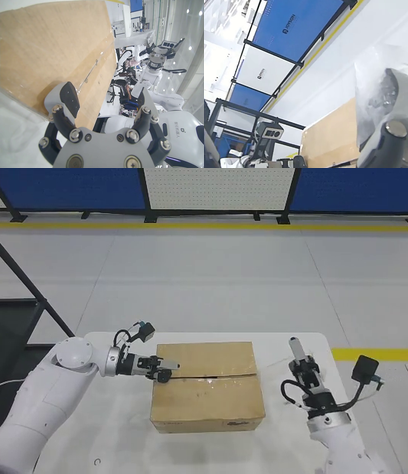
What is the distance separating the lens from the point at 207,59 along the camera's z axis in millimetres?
5445

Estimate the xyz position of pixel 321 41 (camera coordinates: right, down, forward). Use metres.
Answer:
(0.223, -0.636, 2.860)

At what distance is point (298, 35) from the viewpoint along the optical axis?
272.3cm

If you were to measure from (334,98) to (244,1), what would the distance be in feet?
15.91

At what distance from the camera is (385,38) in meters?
1.58

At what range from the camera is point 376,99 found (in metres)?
0.09

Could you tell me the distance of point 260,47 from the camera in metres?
2.97

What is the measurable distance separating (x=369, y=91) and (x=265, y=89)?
3843 millimetres

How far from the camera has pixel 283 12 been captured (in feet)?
7.98

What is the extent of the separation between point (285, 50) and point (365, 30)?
1.46 m

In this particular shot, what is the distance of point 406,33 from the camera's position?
1.39 m

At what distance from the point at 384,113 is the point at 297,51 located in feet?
9.65

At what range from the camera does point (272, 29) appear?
8.810 ft

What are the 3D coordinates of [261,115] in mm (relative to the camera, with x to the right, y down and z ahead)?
(-265, 190, 1051)

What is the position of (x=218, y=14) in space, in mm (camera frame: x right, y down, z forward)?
(-2785, -2102, 5299)

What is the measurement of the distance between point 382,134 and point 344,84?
6.197 feet

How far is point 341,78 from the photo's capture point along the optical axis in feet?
6.63

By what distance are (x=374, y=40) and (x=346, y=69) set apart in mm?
436
